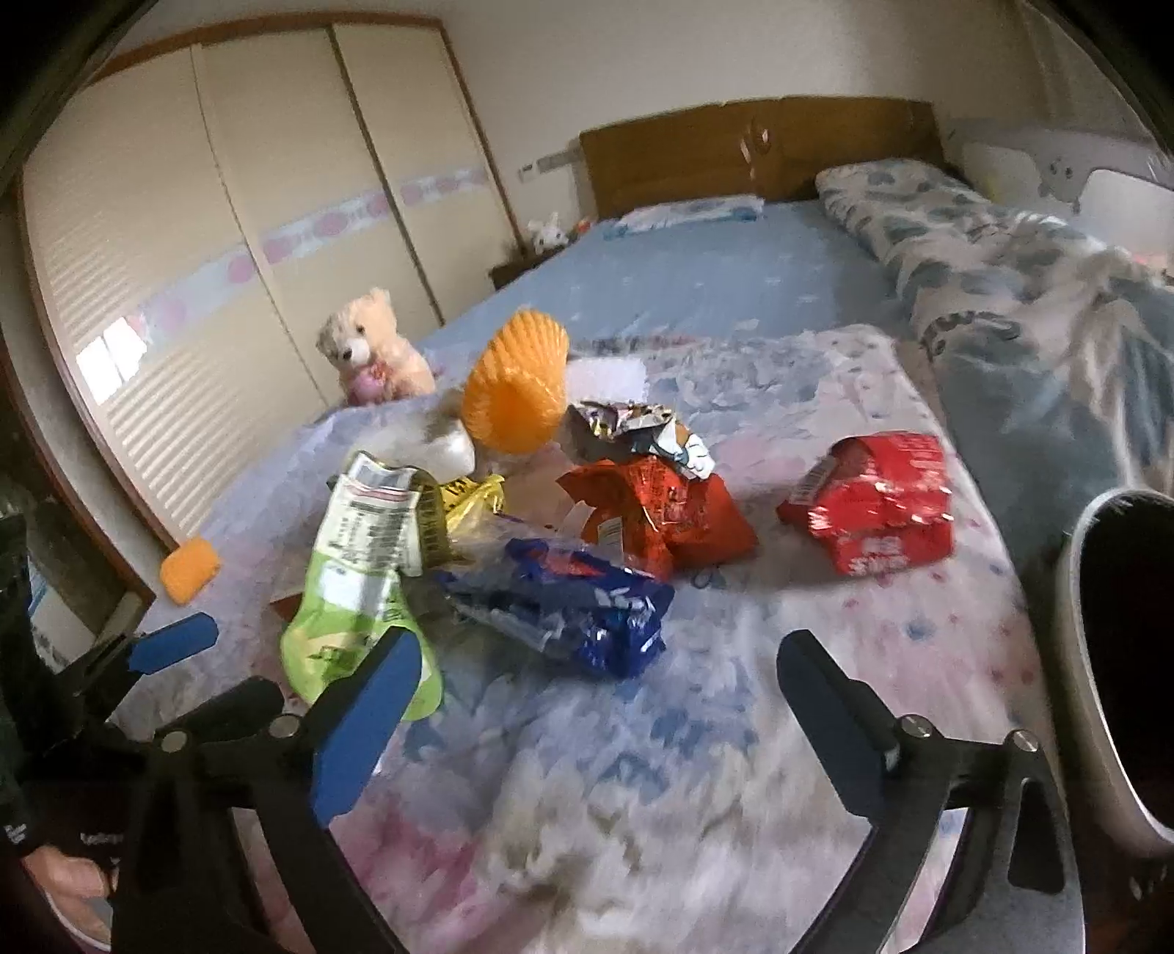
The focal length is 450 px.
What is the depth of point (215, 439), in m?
1.063
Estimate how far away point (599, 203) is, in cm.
198.5
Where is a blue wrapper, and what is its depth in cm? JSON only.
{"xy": [565, 609], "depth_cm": 16.5}
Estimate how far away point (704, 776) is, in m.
0.132
